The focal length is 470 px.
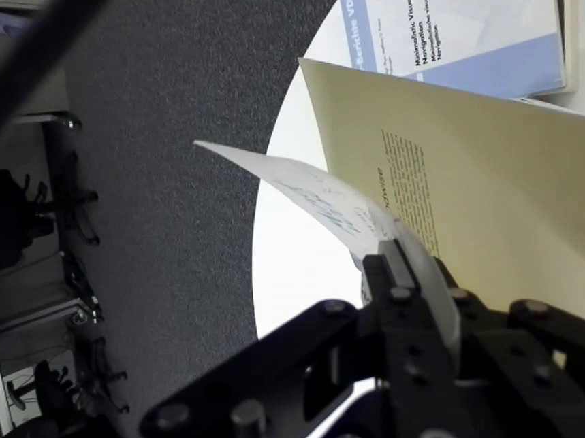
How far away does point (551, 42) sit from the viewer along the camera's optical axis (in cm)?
37.8

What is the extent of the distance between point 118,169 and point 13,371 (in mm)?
2273

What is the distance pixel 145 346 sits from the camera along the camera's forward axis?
3.143 m

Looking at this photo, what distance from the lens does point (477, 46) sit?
1.379ft

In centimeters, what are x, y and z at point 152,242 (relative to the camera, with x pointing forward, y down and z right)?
(270.3, 13.5, -79.7)

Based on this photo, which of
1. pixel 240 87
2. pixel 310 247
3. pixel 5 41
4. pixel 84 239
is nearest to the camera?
pixel 310 247

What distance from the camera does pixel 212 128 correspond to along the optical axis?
205.3cm

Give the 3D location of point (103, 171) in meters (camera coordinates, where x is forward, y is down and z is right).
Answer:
(2.973, -0.298, -1.182)

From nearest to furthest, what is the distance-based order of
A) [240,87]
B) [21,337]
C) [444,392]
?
[444,392], [240,87], [21,337]

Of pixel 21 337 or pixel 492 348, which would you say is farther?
pixel 21 337

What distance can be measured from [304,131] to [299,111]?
0.090 feet

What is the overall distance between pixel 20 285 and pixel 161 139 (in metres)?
2.261

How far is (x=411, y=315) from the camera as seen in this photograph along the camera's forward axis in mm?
114

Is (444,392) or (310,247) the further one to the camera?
(310,247)

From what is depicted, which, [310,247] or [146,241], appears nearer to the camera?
[310,247]

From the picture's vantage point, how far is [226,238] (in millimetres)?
2170

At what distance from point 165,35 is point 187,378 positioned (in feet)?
6.249

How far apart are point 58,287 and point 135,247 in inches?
60.01

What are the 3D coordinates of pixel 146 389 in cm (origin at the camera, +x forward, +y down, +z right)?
(329.8, 119.2, -101.4)

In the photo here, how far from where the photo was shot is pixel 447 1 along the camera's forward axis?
430 millimetres

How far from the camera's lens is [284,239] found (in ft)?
2.372

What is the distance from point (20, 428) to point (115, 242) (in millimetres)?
1411

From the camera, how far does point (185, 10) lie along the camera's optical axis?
6.554 ft
